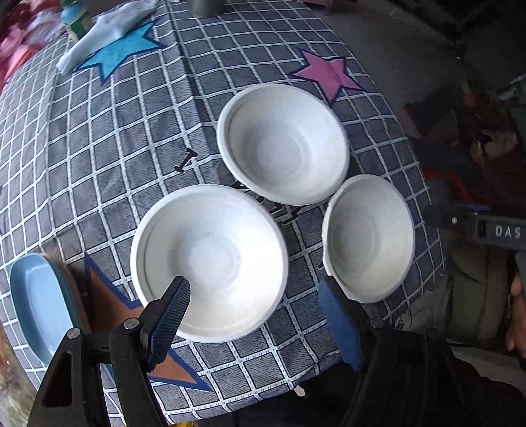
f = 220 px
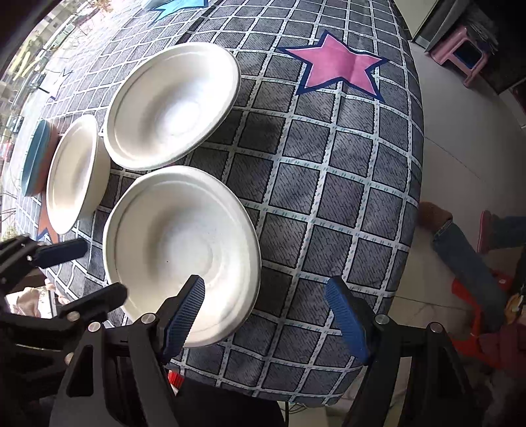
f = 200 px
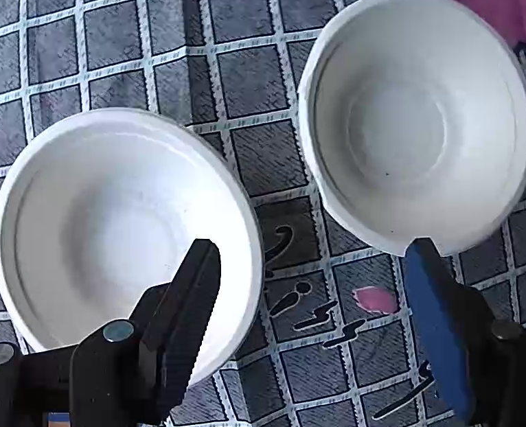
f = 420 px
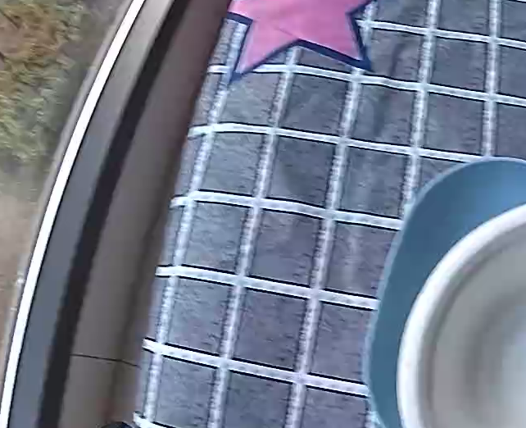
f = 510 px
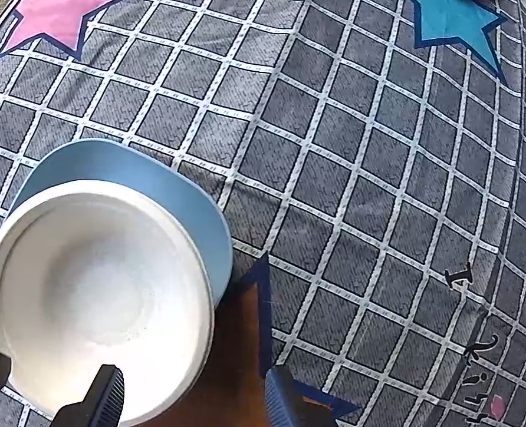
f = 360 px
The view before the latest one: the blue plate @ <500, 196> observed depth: 213 mm
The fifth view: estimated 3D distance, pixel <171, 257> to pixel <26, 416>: 181 mm
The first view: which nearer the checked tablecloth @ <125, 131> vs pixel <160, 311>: pixel <160, 311>
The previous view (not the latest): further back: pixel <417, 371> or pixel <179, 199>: pixel <179, 199>
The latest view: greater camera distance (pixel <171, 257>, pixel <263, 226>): pixel <263, 226>
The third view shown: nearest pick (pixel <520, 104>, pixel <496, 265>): pixel <520, 104>
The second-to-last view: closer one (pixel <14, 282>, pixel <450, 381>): pixel <450, 381>
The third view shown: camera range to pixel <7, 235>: 181 mm
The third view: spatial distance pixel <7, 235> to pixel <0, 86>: 96 mm
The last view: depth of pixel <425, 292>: 246 mm
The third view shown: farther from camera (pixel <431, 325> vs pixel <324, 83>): pixel <324, 83>
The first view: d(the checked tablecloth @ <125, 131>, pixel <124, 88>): 77 mm
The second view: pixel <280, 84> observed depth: 163 mm
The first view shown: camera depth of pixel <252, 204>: 172 mm
